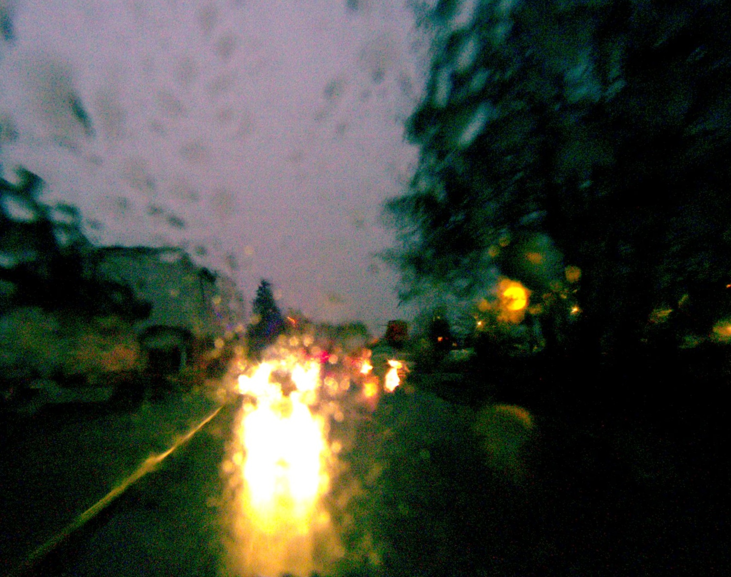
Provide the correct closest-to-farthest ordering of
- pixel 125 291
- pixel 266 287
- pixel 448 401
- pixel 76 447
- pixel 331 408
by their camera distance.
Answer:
pixel 76 447
pixel 331 408
pixel 448 401
pixel 125 291
pixel 266 287

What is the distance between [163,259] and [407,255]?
24.4 meters

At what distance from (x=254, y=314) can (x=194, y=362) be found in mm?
44663

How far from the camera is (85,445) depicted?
270 inches

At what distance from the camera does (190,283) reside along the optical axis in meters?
31.3

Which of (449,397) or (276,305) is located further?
(276,305)

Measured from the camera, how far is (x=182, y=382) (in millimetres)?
20686

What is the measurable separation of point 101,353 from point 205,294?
18.9 meters

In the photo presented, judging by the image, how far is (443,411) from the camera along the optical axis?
43.3ft

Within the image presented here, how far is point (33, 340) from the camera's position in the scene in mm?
12869

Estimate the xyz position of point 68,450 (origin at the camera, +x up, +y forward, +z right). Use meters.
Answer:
(-2.71, 6.42, -5.05)

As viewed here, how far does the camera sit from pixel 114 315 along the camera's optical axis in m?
17.6

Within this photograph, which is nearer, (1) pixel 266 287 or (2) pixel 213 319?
(2) pixel 213 319

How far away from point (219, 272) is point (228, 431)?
124ft

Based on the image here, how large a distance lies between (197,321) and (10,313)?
794 inches

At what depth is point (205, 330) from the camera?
35.4m

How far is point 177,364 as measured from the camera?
32.3 metres

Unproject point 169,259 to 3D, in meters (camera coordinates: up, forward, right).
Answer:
(2.46, 32.79, -15.22)

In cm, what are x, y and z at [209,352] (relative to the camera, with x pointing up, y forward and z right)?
(-545, 3693, -1374)

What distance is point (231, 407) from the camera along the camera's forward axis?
13.2 m

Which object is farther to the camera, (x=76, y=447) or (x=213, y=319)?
(x=213, y=319)

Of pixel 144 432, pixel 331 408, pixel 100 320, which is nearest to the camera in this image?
pixel 144 432

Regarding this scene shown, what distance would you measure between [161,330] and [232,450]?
25178 millimetres
